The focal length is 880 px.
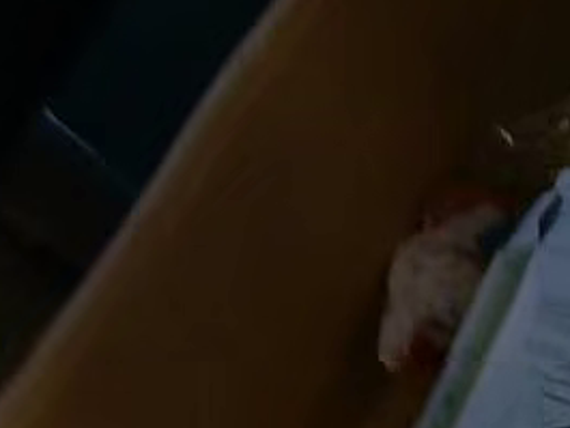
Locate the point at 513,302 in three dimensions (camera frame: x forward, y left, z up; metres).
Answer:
(0.263, -0.068, -0.027)

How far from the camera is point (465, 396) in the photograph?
0.26 meters

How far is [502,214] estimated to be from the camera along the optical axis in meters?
0.32

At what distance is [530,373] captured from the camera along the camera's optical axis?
247 millimetres

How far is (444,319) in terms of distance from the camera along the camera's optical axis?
306 millimetres

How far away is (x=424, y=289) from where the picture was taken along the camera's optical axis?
31.3 cm

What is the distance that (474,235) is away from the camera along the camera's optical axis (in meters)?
0.31

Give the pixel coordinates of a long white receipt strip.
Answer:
(528, 394)

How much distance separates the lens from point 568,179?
271 millimetres

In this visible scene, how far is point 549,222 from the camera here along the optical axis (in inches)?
10.48
